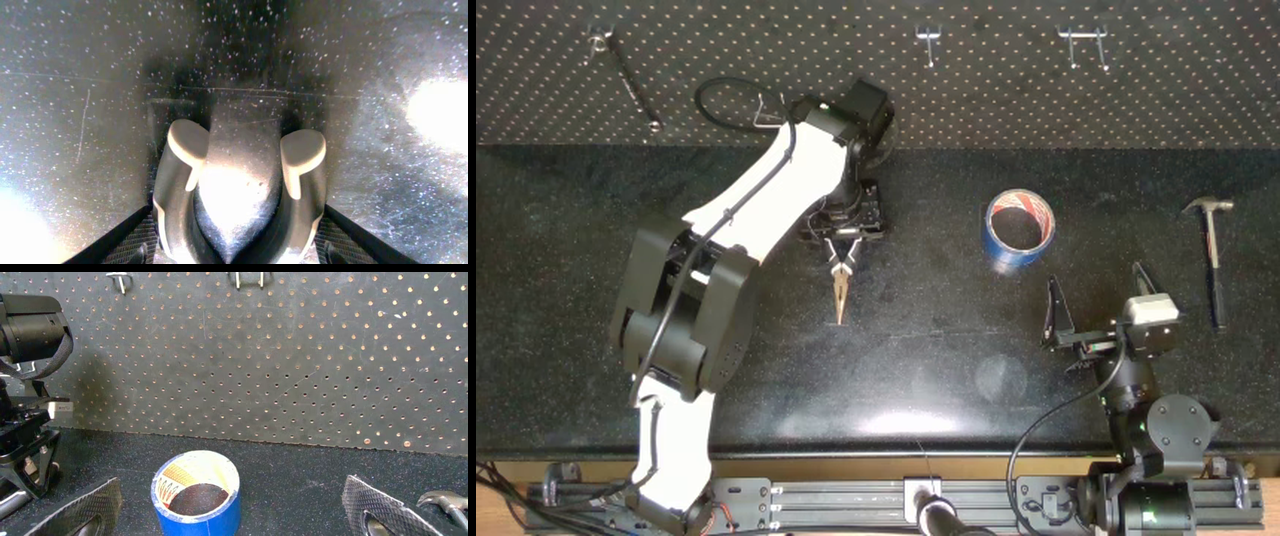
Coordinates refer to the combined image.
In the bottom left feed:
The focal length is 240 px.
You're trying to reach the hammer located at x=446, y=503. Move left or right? It's right for the hammer located at x=446, y=503.
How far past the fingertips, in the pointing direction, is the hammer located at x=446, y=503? Around 9.5 centimeters to go.
